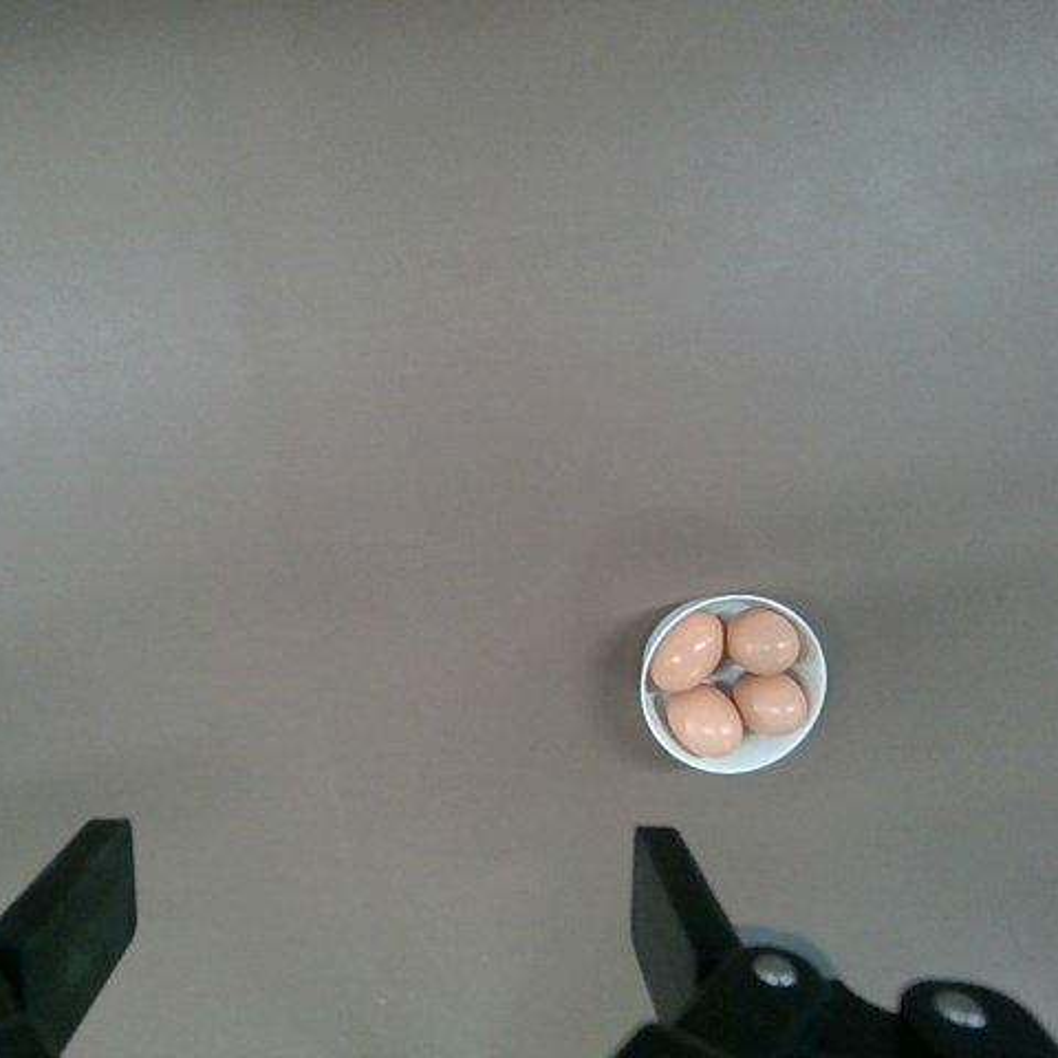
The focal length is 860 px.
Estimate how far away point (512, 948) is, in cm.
62.0
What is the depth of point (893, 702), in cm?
59.0
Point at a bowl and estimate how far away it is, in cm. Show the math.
Position in the image: (757, 750)
Edges: (732, 594), (732, 772)
Span in the image = 772 − 594 = 178 px
Real span ≈ 11.6 cm
Distance from the camera = focal length × real span / span in the image = 860 × 11.6 / 178 = 56.0 cm
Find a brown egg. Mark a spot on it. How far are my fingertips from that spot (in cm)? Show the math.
Where the fingertips would meet: at (390, 843), depth ≈ 16.4 cm
Brown egg: at (702, 717), depth ≈ 53.9 cm
Forward = object depth − fingertip depth = 53.9 − 16.4 = 37.5 cm
Right of the fingertips ≈ 17.3 cm
Down from the fingertips ≈ 5.7 cm
Straight-line distance = √(forward² + right² + down²) = √(37.5² + 17.3² + 5.7²) = 41.7 cm
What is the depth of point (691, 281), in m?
0.54
